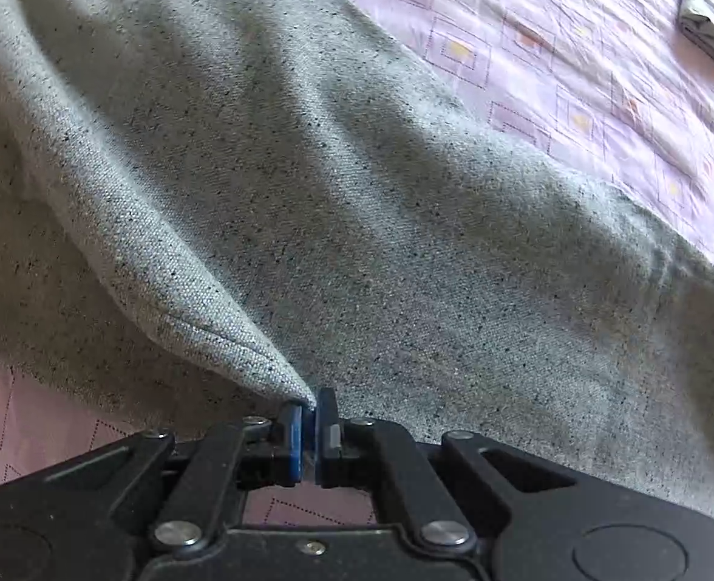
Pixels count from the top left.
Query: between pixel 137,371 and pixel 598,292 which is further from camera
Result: I'd go with pixel 598,292.
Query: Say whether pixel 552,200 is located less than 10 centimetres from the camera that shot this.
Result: no
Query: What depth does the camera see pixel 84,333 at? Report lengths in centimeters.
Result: I'd say 14.5 centimetres.
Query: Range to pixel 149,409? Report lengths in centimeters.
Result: The depth is 14.8 centimetres.
